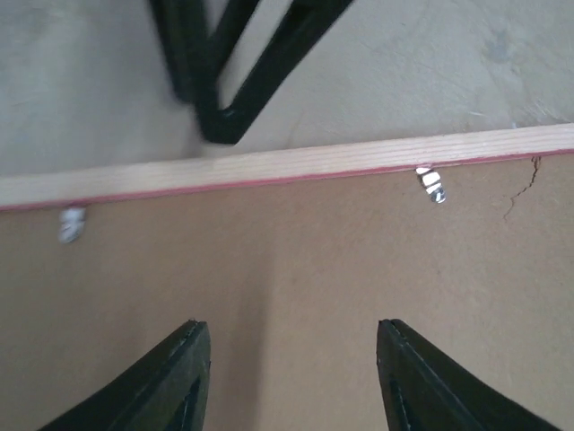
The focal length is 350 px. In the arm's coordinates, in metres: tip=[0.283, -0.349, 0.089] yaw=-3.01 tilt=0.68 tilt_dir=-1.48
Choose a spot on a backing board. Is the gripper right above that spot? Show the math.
Backing board: pixel (287, 269)
Spot straight below the gripper: (290, 324)
Offset right in the picture ≈ -0.002 m
Offset up in the picture ≈ 0.025 m
Picture right, in the arm's axes = (cos(yaw), sin(yaw)) = (cos(-3.01), sin(-3.01)) = (-0.991, -0.131)
Picture up, in the arm's axes = (-sin(yaw), cos(yaw)) = (0.131, -0.991)
Move = offset right × picture right + offset up × picture up = -0.002 × (-0.991, -0.131) + 0.025 × (0.131, -0.991) = (0.005, -0.025) m
New position = tip + move = (0.283, -0.349) + (0.005, -0.025) = (0.288, -0.374) m
Length of the move = √(0.005² + (-0.025)²) = 0.025 m
Lined up (within 0.02 m)? 0.025 ≥ 0.02, so no
